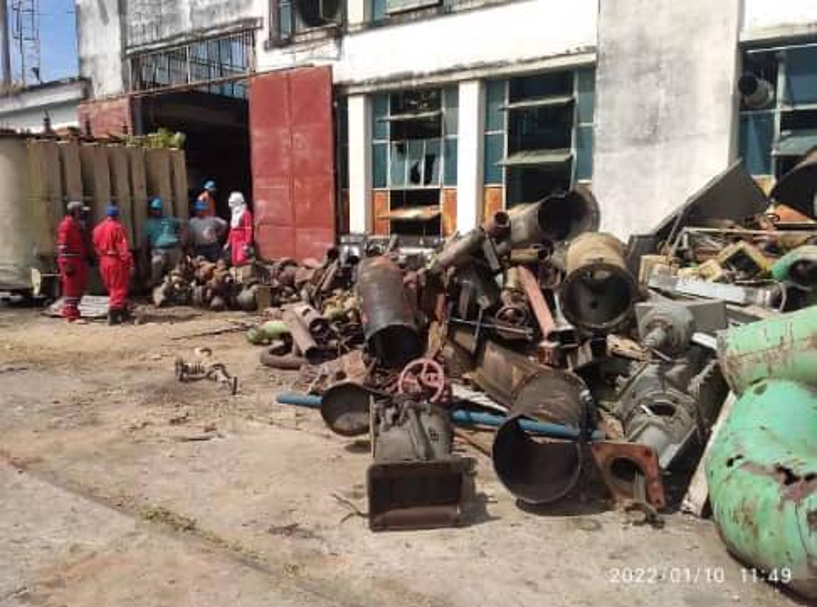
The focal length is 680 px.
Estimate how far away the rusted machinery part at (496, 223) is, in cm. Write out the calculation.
Opposite edges: (498, 210), (498, 241)
Physical span ≈ 24.2 cm
Span in pixels = 241 − 210 = 31 px
Depth = focal length × physical span ÷ span in pixels = 680 × 24.2 ÷ 31 = 530.8 cm
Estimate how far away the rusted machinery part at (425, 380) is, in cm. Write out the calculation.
Opposite edges: (396, 382), (448, 382)
Physical span ≈ 33.8 cm
Span in pixels = 448 − 396 = 52 px
Depth = focal length × physical span ÷ span in pixels = 680 × 33.8 ÷ 52 = 442.0 cm
